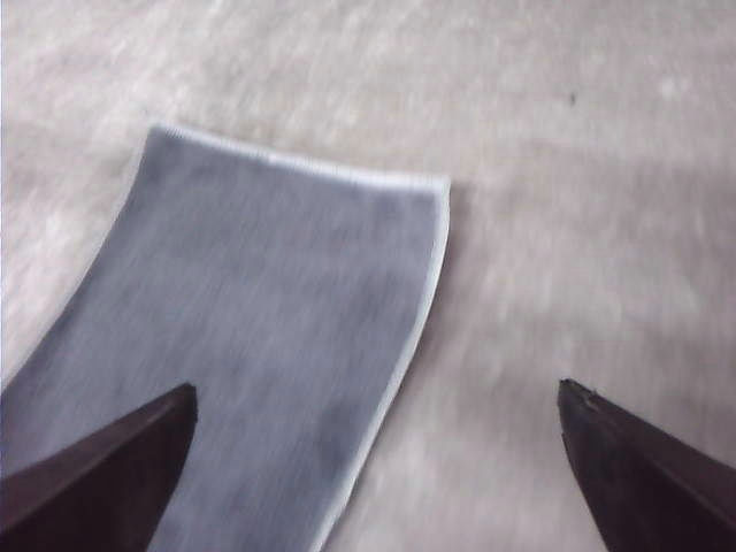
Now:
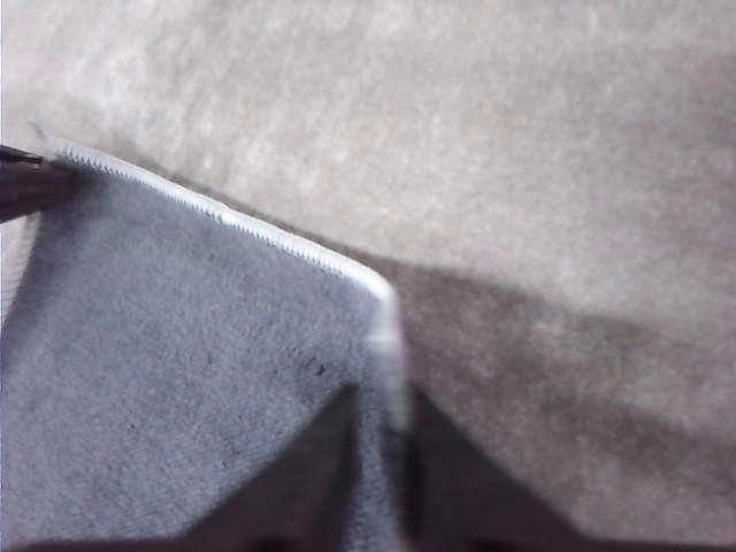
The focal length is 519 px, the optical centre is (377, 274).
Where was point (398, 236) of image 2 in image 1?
[389, 159]
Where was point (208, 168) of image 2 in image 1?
[258, 133]
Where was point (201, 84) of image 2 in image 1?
[250, 84]
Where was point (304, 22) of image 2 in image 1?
[323, 45]
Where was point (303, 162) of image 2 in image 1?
[326, 125]
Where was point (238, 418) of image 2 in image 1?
[291, 271]
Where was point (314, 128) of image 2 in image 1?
[333, 105]
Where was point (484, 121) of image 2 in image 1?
[438, 95]
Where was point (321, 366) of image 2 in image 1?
[343, 232]
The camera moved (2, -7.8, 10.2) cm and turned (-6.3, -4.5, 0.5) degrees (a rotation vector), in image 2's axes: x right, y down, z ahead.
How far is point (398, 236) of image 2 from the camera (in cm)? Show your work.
In image 1: (389, 159)
Lens distortion: small
Corrected for the turn = (389, 159) rotated by (6.3, 4.5, -0.5) degrees = (430, 96)
Shift in y = 96 - 236 = -140 px
Pixels from centre = 96 - 274 = -178 px
Depth = (focal length × move down - pixels from centre × move ahead) / shift = (519 × (-7.8) - (-178) × 10.2) / (-140) = (-4048.2 - (-1815.6)) / (-140) = -2232.6 / (-140) = 15.9 cm
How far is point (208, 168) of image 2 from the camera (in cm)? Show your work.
In image 1: (258, 133)
Lens distortion: small
Corrected for the turn = (258, 133) rotated by (6.3, 4.5, -0.5) degrees = (295, 73)
Shift in y = 73 - 168 = -95 px
Pixels from centre = 73 - 274 = -201 px
Depth = (focal length × move down - pixels from centre × move ahead) / shift = (519 × (-7.8) - (-201) × 10.2) / (-95) = (-4048.2 - (-2050.2)) / (-95) = -1998 / (-95) = 21.0 cm
